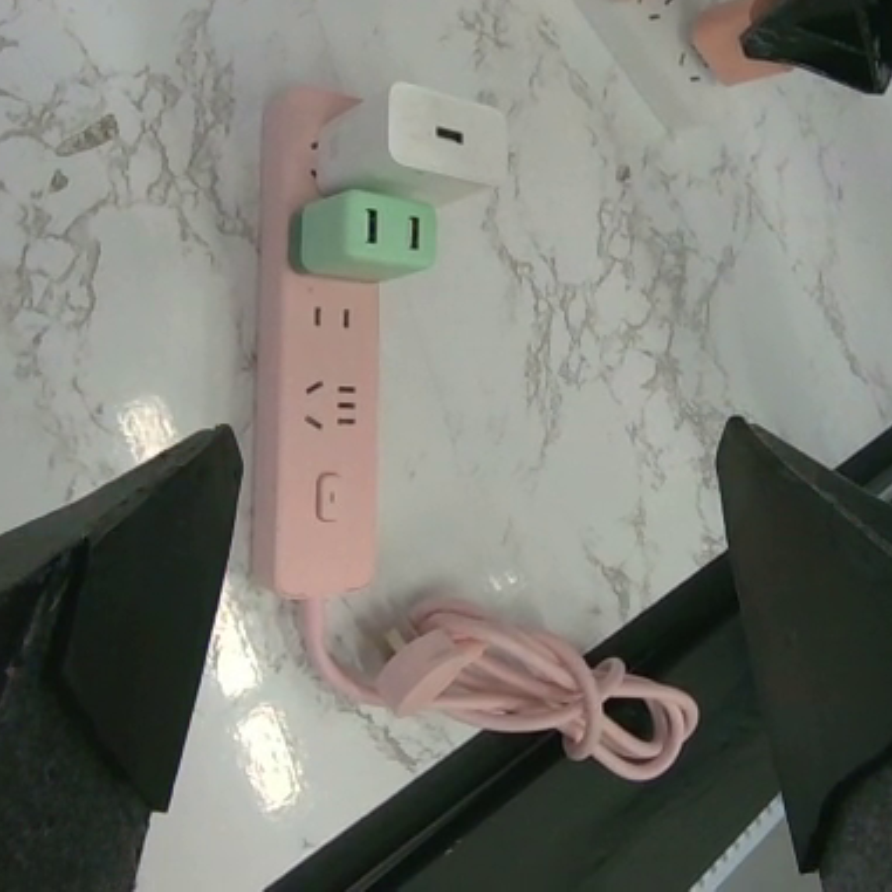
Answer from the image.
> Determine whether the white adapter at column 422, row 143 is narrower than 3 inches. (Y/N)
Y
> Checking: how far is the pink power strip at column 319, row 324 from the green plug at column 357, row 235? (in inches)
2.1 inches
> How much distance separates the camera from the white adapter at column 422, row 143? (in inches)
13.1 inches
